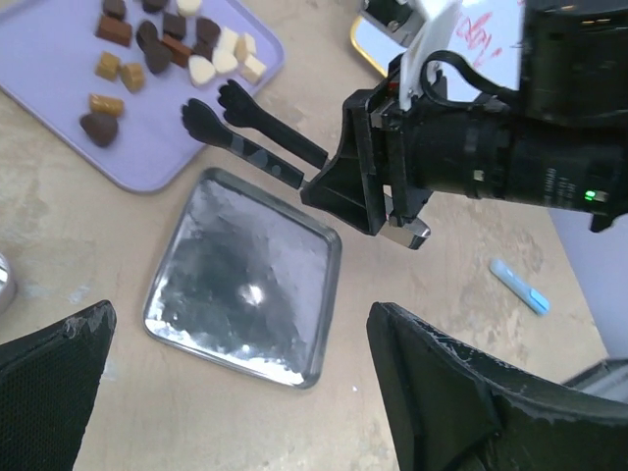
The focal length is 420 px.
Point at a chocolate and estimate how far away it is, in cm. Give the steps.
Position in the image: (99, 123)
Edge pixels: (89, 137), (111, 114)
Size in pixels = sqrt((111 - 89)**2 + (137 - 114)**2) = 32 px
Real size ~ 2.9 cm
Distance = focal length * real size / size in pixels = 420 * 2.9 / 32 = 38.1 cm
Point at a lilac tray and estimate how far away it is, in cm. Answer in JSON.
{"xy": [32, 46], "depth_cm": 40.6}
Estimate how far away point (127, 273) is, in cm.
38.1
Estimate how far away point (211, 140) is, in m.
0.359
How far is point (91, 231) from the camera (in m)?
0.379
